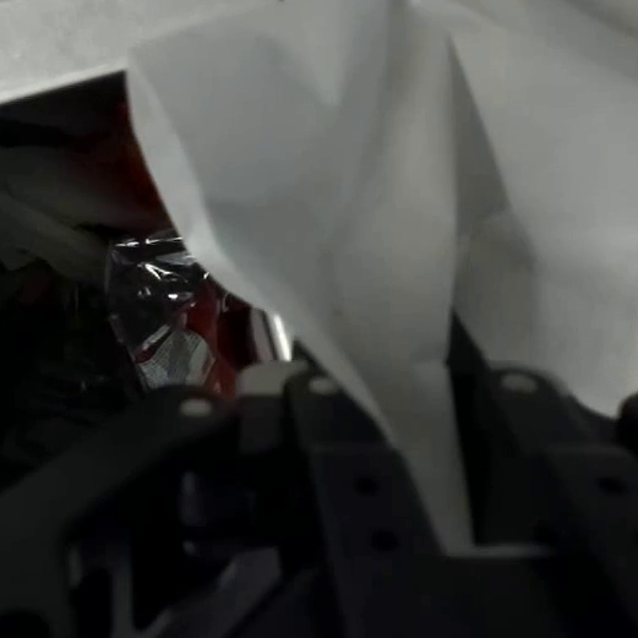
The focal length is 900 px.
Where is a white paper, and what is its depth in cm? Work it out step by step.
Position in the image: (426, 150)
Opposite edges: (279, 314), (594, 21)
Apparent size = √((594 - 279)² + (314 - 21)²) = 430 px
True size ≈ 7.6 cm
Depth = focal length × true size / apparent size = 900 × 7.6 / 430 = 15.9 cm
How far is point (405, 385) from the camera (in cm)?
14.8
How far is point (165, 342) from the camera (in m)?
0.445
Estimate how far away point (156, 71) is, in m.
0.153
